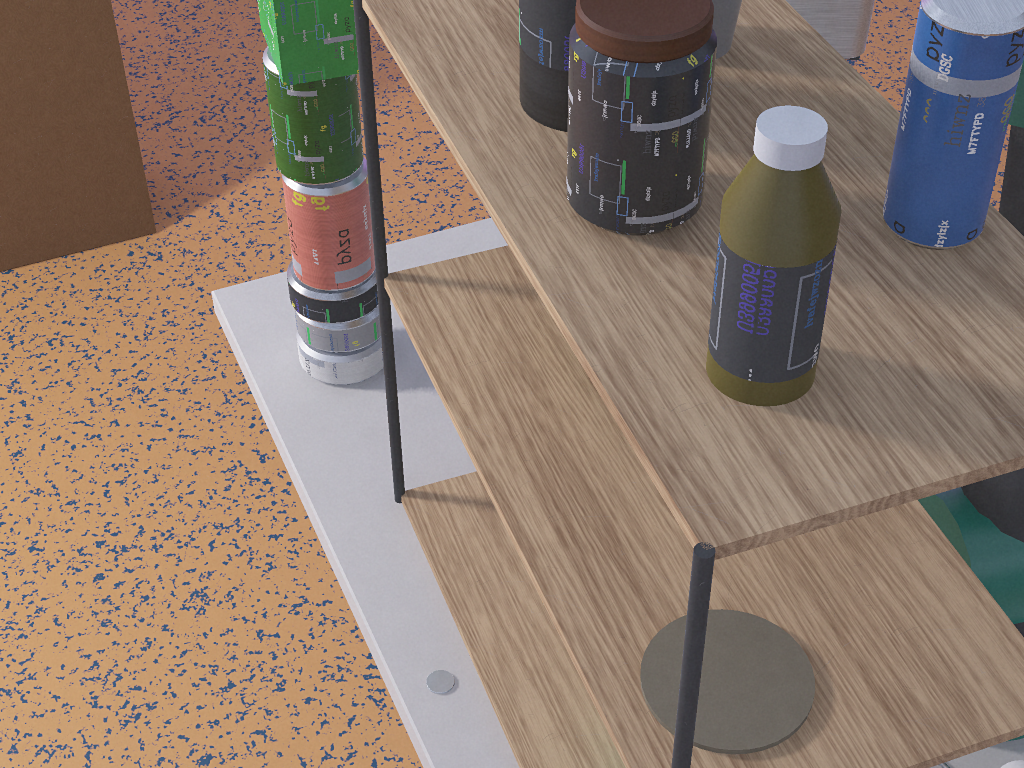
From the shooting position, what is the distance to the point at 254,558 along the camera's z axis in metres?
2.468

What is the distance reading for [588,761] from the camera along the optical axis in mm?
1167

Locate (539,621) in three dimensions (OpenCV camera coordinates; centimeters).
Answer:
(2.2, 18.7, 126.3)

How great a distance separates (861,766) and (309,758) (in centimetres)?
142.7

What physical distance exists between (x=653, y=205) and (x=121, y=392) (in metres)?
2.055

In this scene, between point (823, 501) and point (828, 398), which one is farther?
point (828, 398)

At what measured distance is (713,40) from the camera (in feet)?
2.634

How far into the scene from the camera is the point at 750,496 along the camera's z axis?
713mm

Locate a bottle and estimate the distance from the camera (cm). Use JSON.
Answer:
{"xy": [774, 263], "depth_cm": 69.8}

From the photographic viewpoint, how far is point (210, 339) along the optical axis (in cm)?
284.8

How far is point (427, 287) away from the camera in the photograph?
3.927 feet

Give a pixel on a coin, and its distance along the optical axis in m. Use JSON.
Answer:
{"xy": [440, 682], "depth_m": 1.229}

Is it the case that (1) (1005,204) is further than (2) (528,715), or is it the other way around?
(2) (528,715)

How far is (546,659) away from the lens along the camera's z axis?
4.054 feet

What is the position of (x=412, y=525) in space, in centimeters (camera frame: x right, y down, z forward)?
(-8.3, 11.9, 134.8)

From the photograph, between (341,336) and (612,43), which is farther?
(341,336)

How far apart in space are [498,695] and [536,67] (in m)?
0.512

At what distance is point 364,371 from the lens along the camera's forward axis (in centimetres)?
147.3

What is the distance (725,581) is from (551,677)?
279mm
